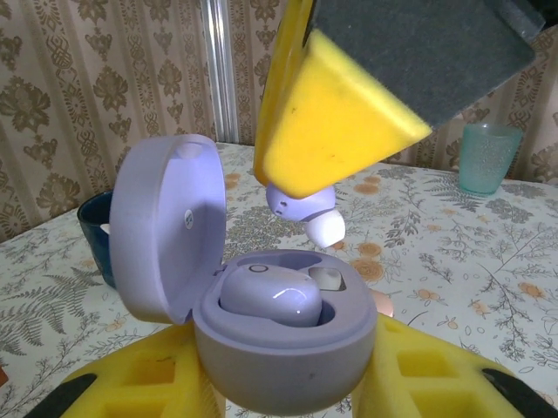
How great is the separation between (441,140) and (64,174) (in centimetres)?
66.5

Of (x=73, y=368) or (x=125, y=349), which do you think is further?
(x=73, y=368)

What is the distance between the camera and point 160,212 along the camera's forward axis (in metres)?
0.073

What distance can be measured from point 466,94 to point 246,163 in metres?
0.627

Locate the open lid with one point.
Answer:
[166, 235]

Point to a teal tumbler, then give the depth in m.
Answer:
(479, 157), 0.503 m

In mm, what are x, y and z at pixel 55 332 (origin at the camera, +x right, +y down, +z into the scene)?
(-206, 112, 306)

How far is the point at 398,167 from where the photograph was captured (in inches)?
25.36

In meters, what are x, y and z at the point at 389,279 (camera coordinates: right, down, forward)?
(0.114, 0.074, 0.360)

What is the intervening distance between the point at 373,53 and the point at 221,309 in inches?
2.39

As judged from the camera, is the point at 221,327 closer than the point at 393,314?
Yes

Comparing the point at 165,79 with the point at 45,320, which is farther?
the point at 165,79

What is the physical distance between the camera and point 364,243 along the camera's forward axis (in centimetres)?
42.0

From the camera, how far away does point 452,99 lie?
75mm

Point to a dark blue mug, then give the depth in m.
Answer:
(91, 231), 0.313 m

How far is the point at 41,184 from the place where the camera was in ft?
1.616

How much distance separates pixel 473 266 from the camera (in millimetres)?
373

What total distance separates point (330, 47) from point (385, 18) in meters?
0.014

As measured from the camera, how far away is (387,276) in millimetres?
363

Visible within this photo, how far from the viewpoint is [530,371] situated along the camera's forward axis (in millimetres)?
259
